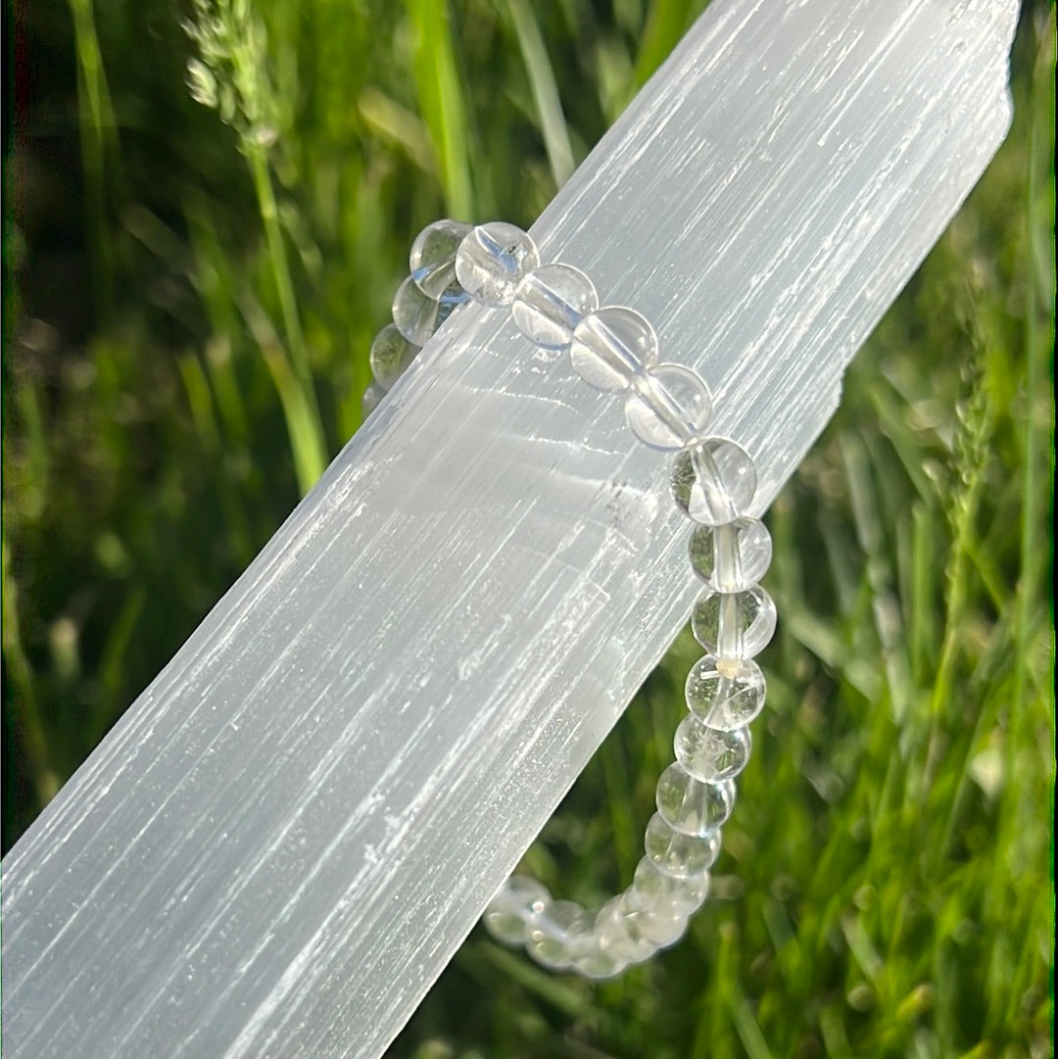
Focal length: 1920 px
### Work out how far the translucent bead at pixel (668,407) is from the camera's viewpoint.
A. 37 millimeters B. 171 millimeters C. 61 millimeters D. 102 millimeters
B. 171 millimeters

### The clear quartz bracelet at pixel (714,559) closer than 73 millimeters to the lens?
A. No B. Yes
A. No

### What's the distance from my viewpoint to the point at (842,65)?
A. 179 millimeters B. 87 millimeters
A. 179 millimeters

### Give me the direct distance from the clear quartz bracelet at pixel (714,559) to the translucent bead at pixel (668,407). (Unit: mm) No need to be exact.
15 millimeters

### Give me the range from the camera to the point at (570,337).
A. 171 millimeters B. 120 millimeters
A. 171 millimeters

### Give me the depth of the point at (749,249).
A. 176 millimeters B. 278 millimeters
A. 176 millimeters

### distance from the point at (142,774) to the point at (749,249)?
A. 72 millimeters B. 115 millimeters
A. 72 millimeters

